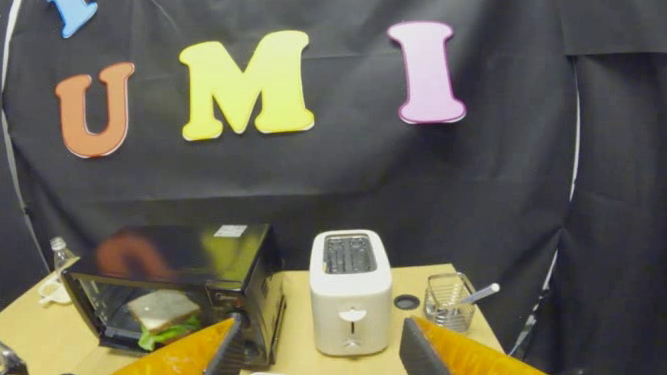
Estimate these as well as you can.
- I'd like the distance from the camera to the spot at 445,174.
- 77.2cm
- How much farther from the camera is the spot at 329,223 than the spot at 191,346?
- 70.3cm
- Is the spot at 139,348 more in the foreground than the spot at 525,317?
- Yep
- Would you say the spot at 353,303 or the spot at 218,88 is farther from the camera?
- The spot at 218,88
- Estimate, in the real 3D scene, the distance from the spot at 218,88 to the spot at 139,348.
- 69.3cm
